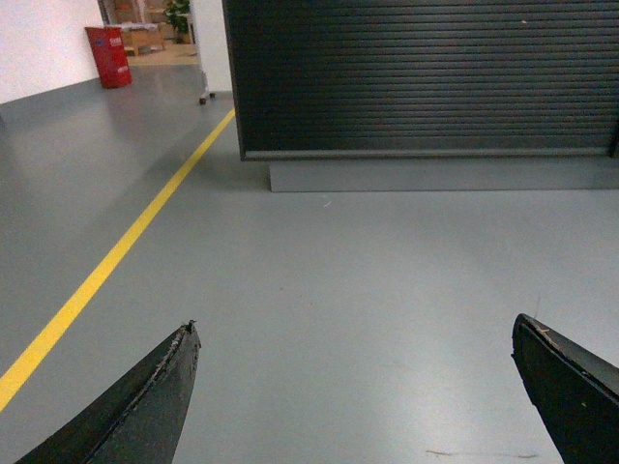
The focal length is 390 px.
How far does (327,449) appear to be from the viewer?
25.34 inches

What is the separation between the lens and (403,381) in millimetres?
758

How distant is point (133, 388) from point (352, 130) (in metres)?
1.32

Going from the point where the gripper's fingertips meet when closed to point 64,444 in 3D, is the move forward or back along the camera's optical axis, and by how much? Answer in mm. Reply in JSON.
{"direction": "back", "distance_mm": 36}

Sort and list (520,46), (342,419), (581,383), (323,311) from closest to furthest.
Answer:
(581,383) → (342,419) → (323,311) → (520,46)

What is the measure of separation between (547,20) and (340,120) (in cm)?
68.3

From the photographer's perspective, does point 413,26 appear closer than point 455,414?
No

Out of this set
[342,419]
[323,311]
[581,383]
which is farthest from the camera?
[323,311]

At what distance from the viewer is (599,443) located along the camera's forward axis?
73 millimetres

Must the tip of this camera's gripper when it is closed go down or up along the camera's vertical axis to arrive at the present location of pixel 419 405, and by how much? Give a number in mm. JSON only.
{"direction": "down", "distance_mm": 285}

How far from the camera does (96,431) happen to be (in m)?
0.07

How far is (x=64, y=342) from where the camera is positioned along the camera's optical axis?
0.86 metres

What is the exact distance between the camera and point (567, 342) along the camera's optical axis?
85 mm

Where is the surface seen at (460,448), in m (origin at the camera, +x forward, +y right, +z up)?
(0.642, 0.237, -0.350)

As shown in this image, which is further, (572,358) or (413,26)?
(413,26)

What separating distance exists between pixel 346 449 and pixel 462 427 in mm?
207

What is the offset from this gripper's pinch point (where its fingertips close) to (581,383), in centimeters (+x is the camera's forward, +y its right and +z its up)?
(-2.5, 4.3, -0.6)

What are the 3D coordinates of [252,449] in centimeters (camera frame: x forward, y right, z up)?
(64.4, -11.0, -35.3)

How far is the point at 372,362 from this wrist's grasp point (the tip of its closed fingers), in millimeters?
744

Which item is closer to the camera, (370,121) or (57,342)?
(57,342)

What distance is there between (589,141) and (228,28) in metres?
1.26

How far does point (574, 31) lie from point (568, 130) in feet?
1.00

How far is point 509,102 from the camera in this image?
1.27 metres

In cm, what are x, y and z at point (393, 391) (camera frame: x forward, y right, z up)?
(73.9, 14.2, -29.2)

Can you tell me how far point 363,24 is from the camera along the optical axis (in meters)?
1.18

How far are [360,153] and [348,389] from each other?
860 millimetres

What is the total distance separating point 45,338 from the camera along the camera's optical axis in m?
0.87
